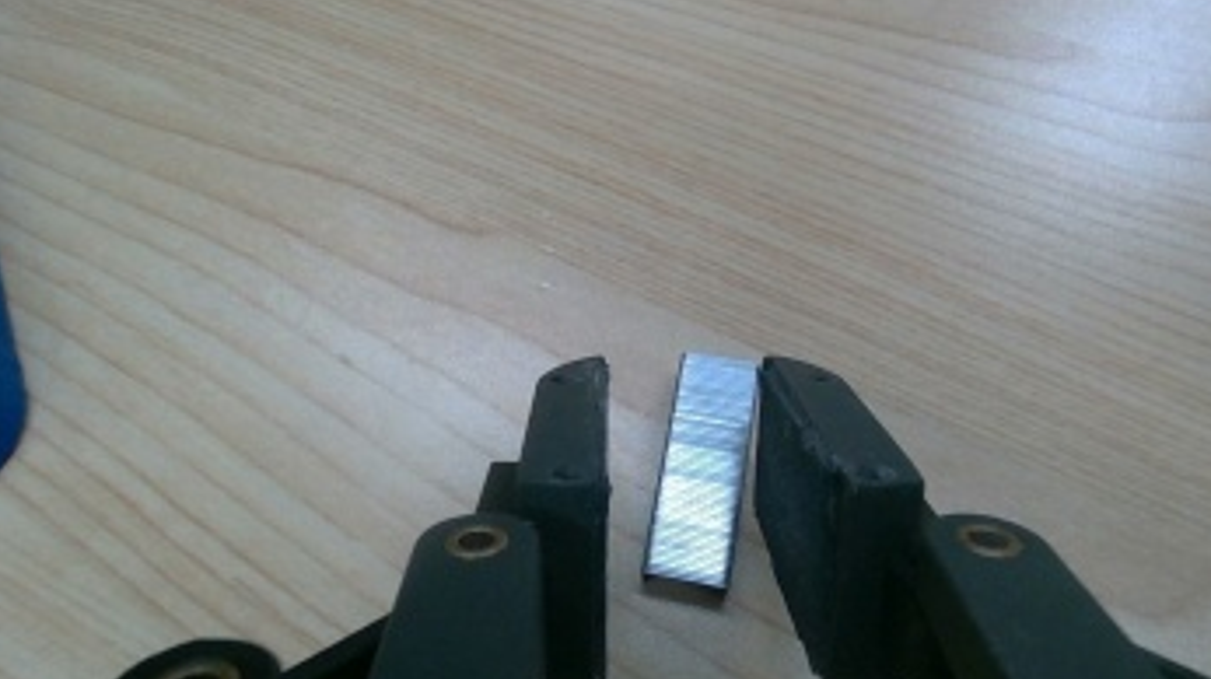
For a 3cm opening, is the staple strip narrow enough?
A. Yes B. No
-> A.
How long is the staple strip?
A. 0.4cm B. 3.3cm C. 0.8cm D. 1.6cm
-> B.
